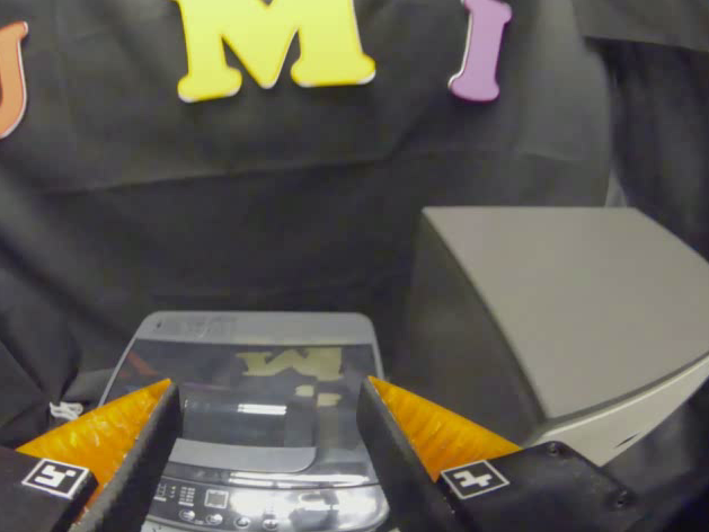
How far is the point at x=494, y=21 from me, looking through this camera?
It's 46.2 centimetres away.

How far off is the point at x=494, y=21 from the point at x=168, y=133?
Looks like 58.8 centimetres.

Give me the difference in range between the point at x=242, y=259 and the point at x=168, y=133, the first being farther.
17.9 centimetres behind.

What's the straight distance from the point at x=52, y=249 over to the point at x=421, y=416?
They're about 74.8 centimetres apart.

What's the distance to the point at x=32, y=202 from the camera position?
I'd estimate 48.1 centimetres.

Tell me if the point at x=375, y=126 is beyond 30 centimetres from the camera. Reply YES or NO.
YES

